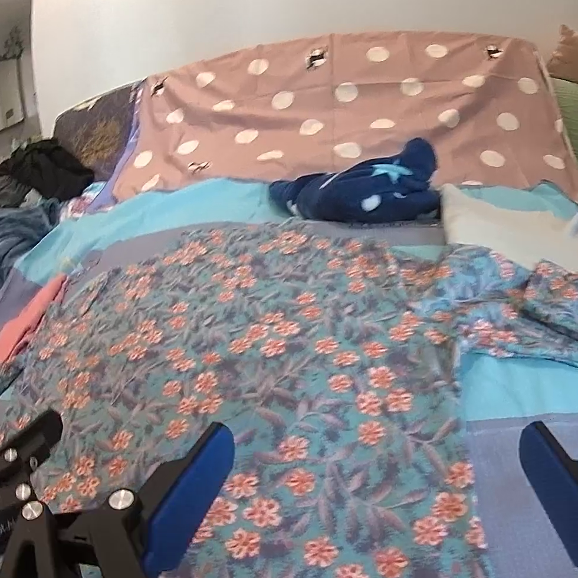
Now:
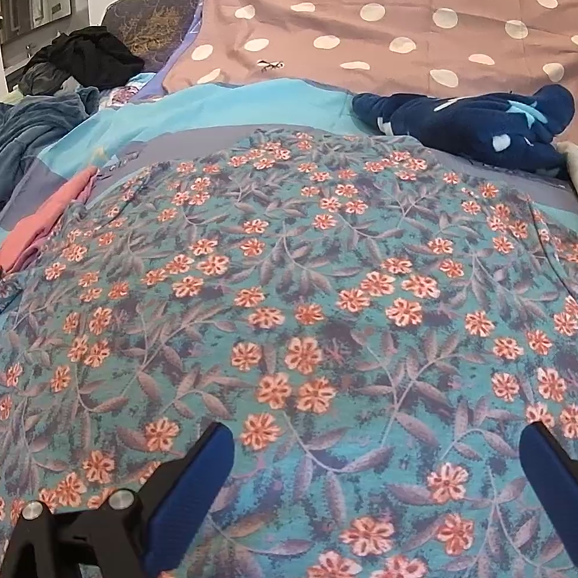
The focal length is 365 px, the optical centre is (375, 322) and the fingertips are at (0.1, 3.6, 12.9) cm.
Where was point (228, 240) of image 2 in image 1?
[162, 319]
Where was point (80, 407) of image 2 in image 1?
[71, 434]
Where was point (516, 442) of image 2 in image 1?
[348, 419]
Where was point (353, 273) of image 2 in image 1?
[242, 328]
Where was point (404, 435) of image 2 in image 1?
[262, 421]
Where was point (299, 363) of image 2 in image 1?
[203, 387]
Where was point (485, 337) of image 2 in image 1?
[329, 353]
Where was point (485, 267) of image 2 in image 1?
[338, 305]
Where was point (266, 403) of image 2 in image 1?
[182, 412]
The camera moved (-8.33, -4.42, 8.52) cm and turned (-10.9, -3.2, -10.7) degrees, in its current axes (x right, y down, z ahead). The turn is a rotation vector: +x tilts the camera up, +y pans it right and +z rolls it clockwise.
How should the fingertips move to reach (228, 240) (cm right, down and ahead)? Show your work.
Match in image 1: (162, 319)
Lens distortion: too large to triangulate
Depth: about 23.9 cm
Right of the camera: about -10.4 cm
Down from the camera: about -5.8 cm
Offset = (right, down, depth) - fingertips = (-10.4, -5.8, 23.9) - (0.1, 3.6, 12.9) = (-10.5, -9.4, 11.0) cm
Is that point where the fingertips would close? no
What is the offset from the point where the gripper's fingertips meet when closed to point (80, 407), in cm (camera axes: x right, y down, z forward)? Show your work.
Match in image 1: (71, 434)
Lens distortion: large, but it mostly cancels out here
Without the rotation = (71, 434) rotated by (10.9, 3.2, 10.7) degrees = (103, 307)
Shift in y = 307 - 407 = -100 px
Pixels from centre = 307 - 322 = -15 px
Depth = (focal length * move down - pixels from centre * move ahead) / shift = (365 * (-4.42) - (-15) * 8.52) / (-100) = (-1613.3 - (-127.8)) / (-100) = -1485.5 / (-100) = 14.9 cm
Right of the camera: about -16.4 cm
Down from the camera: about 4.7 cm
Offset = (right, down, depth) - fingertips = (-16.4, 4.7, 14.9) - (0.1, 3.6, 12.9) = (-16.5, 1.1, 2.0) cm
Is that point where the fingertips would close? no
